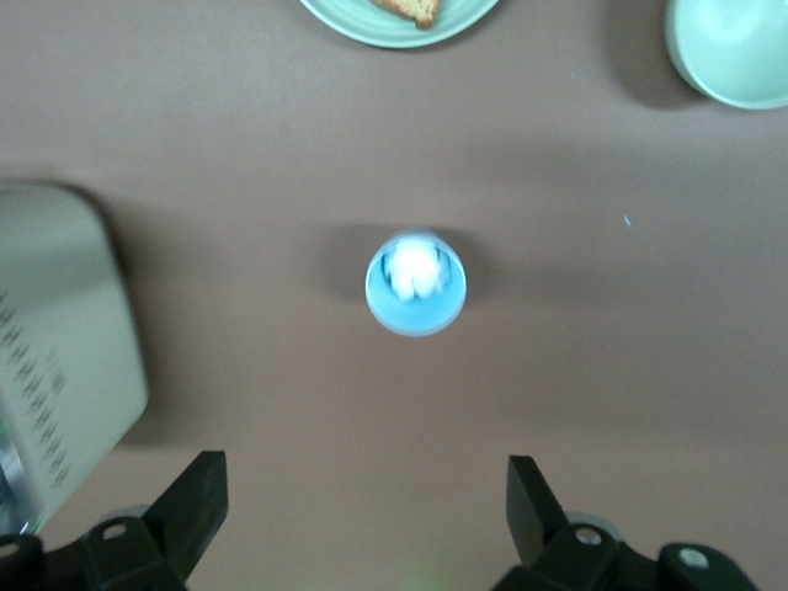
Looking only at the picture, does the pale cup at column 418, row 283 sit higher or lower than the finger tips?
The pale cup at column 418, row 283 is higher in the picture.
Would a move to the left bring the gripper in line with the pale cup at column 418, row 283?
nope
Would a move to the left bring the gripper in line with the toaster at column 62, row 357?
yep
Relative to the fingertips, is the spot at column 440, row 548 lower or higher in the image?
The spot at column 440, row 548 is lower in the image.
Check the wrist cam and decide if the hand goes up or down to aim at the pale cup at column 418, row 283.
The gripper, to aim squarely at the pale cup at column 418, row 283, must move in the image up.
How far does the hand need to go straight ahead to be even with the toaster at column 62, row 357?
In the gripper's forward direction, the gap from the tips to the toaster at column 62, row 357 measures 0.200m.
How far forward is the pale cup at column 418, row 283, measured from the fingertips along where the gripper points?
The axial distance from the jaws to the pale cup at column 418, row 283 is 0.254m.
